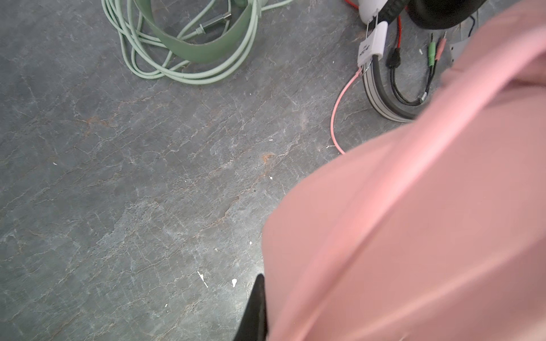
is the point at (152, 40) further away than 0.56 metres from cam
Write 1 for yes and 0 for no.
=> 0
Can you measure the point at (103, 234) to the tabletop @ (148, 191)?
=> 0.081 metres
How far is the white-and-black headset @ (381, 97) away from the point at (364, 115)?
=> 0.039 metres
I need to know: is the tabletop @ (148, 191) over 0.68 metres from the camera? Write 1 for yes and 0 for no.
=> 0
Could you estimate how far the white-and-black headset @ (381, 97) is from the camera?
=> 0.257 metres
